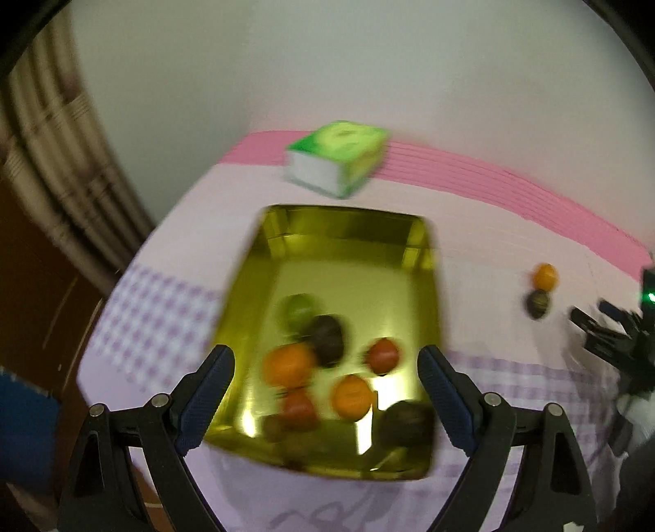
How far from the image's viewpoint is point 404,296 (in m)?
0.245

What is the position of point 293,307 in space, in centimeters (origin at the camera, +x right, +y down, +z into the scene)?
(-2.7, 2.5, 21.0)

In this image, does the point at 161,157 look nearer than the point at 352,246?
No

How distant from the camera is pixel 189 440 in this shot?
0.061m

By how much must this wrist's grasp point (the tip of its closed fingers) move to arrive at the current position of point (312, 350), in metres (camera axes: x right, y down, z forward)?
(-0.010, 0.022, 0.063)

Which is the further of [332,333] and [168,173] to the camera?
[168,173]

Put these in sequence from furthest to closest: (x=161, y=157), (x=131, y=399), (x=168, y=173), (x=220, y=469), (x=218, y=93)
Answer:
(x=168, y=173) > (x=161, y=157) > (x=218, y=93) > (x=131, y=399) > (x=220, y=469)

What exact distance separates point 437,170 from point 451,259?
19.8 centimetres

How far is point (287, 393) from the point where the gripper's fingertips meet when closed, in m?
0.080

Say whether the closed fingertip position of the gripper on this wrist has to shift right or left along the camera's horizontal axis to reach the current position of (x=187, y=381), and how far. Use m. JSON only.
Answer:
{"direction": "left", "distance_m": 0.051}

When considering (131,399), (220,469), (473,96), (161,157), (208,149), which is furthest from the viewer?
(161,157)

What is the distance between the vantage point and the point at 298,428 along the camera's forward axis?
166 mm

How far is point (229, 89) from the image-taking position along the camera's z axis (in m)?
0.410

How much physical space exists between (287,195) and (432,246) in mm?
218

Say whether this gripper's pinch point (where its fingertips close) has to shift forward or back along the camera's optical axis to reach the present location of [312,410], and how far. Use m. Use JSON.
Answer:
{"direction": "forward", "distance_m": 0.040}

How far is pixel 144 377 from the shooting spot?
0.205 meters

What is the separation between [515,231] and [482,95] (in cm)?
25.2

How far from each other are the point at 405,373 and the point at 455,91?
45.1cm

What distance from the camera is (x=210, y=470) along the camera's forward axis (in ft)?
0.518

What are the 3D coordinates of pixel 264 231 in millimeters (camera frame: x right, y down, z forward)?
(-65, -49, 258)

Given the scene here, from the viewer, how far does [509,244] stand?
281 millimetres

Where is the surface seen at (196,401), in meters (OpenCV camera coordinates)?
(-0.044, 0.042, 0.071)

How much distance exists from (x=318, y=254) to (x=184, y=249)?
7.18 inches

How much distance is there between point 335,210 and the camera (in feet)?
0.837

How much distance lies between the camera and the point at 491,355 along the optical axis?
20.4cm

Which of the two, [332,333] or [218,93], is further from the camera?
[218,93]

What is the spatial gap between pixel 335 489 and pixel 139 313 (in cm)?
28.5
